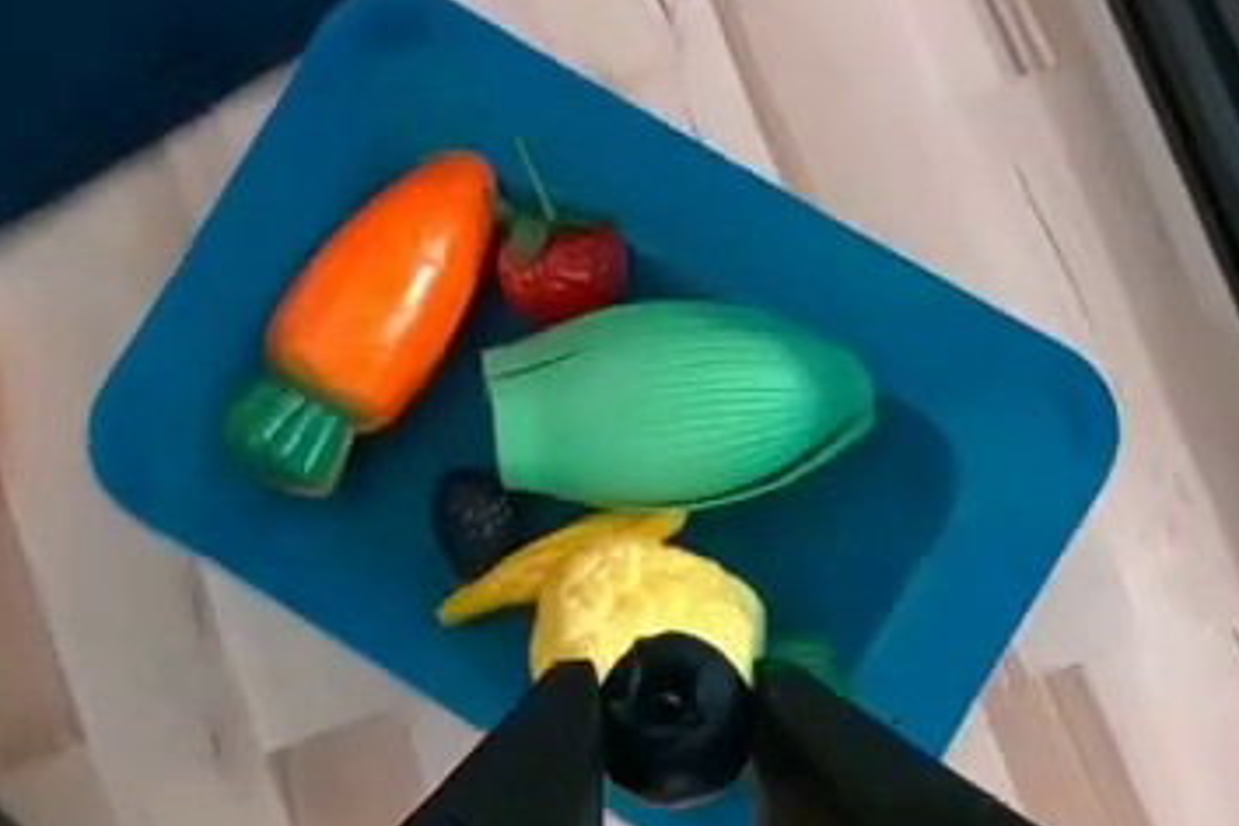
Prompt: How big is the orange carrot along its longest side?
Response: 0.091 m.

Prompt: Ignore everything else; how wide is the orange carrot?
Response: 0.036 m.

